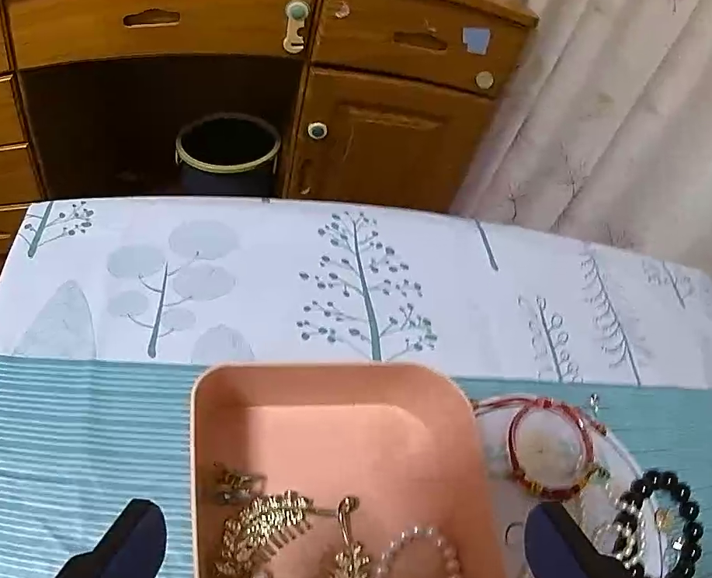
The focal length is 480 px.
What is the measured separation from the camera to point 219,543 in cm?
18.5

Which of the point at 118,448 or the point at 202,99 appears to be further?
the point at 202,99

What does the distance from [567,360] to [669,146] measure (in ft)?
1.214

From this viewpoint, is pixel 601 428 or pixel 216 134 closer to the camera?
pixel 601 428

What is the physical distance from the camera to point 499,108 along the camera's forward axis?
82.4 centimetres

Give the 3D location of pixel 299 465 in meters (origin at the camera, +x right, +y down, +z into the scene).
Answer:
(-0.028, 0.087, 0.224)

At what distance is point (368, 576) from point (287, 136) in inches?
32.22

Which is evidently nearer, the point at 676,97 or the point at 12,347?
the point at 12,347

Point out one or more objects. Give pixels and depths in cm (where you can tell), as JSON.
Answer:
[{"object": "gold leaf necklace", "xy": [292, 576]}, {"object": "wooden desk", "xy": [186, 45], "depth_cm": 65.4}, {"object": "pink box", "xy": [328, 417], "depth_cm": 24.4}, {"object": "bin", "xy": [227, 154], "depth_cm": 110.5}]

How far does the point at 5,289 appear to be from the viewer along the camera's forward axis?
0.815 ft

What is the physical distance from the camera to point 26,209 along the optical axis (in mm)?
835

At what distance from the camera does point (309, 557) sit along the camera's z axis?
0.197 meters

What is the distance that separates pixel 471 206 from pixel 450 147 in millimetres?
132

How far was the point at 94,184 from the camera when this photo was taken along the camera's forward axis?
1.053 meters

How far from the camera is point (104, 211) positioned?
302 millimetres

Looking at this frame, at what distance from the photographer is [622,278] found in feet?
1.264

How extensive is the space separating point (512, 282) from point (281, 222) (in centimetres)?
17.1

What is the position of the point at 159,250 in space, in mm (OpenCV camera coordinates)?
(-125, -28, 290)
